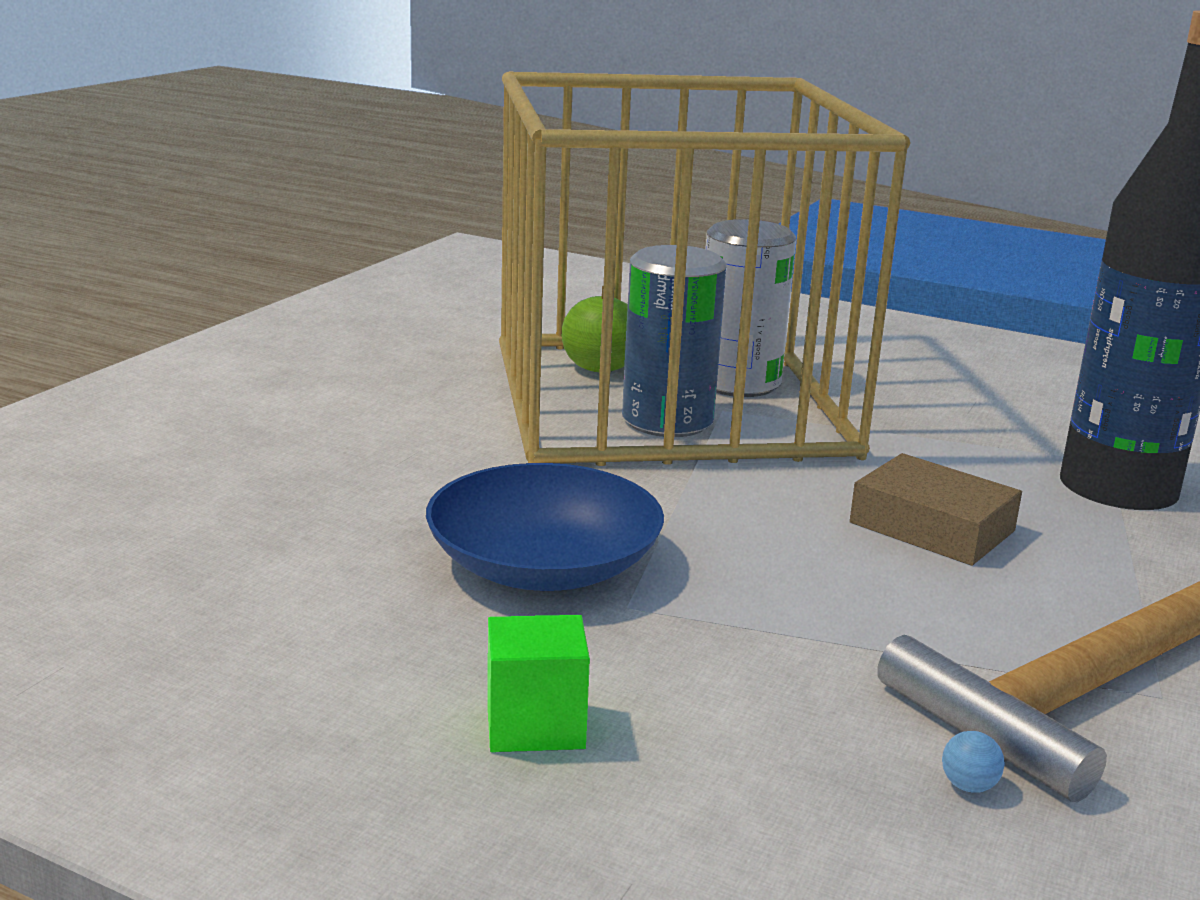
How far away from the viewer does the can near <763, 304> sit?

Its depth is about 0.987 m.

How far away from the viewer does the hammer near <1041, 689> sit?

Its depth is about 0.630 m.

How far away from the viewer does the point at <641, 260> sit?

Its depth is about 0.907 m.

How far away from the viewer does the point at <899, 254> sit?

Its depth is about 2.584 m.

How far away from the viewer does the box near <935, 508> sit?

Its depth is about 0.789 m.

